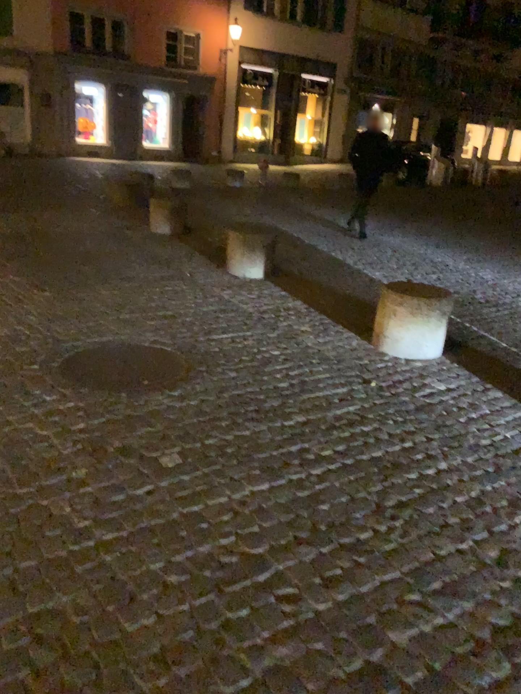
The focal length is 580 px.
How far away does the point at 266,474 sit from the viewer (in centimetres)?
245

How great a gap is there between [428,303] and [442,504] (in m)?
1.77

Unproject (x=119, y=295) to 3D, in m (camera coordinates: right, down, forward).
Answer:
(-1.13, -0.36, 4.68)

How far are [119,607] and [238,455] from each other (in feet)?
3.15

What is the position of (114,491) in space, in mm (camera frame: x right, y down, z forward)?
(-565, 589, 2246)

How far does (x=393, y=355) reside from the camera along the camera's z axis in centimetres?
394

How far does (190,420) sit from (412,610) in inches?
54.7

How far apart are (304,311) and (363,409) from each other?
5.80ft

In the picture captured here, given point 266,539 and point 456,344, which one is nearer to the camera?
point 266,539

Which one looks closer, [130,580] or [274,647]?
[274,647]

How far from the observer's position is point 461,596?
6.17 feet

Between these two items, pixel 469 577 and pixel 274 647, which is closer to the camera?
pixel 274 647

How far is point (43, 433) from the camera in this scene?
8.53ft

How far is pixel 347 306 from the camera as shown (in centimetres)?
489

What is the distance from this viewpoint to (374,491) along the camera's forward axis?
2.42 m

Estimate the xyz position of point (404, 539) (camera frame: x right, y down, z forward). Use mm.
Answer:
(533, 737, 2127)

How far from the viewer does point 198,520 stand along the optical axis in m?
2.12

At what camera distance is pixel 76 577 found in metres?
1.80

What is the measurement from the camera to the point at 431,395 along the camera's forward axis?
3.40 metres

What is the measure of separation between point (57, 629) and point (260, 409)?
157 cm

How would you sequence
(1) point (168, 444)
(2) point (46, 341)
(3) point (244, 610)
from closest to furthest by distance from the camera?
(3) point (244, 610) → (1) point (168, 444) → (2) point (46, 341)

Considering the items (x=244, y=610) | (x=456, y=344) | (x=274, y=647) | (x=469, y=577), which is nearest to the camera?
(x=274, y=647)

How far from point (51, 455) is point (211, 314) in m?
2.18
